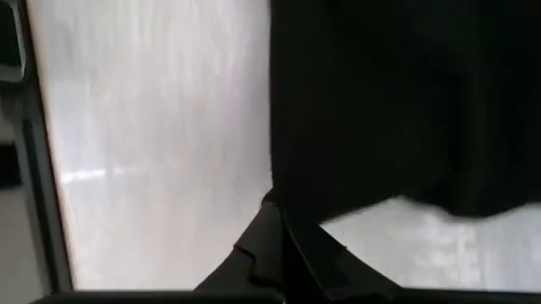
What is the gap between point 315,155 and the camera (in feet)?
0.534

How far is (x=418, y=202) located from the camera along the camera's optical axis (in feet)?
0.558

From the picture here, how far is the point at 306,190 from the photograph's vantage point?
0.162 meters

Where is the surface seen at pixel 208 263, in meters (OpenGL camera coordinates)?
(-0.034, -0.060, -0.185)

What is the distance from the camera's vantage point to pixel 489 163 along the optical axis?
158 mm

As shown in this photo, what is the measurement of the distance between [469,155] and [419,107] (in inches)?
1.17

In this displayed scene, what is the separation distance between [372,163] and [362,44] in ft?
0.177

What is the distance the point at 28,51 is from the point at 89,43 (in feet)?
0.111

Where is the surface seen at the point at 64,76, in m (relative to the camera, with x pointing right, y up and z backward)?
(-0.116, 0.043, -0.188)

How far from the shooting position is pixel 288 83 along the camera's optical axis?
16.4 centimetres

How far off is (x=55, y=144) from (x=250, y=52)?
123mm

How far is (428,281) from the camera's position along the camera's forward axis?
172 millimetres

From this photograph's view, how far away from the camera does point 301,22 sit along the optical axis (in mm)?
163

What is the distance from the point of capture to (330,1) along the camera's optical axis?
162 millimetres

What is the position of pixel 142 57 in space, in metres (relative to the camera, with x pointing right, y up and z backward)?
(-0.069, 0.050, -0.183)

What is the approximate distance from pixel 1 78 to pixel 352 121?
0.561 feet

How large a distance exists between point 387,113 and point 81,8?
0.170 meters

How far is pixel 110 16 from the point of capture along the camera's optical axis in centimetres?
18.3
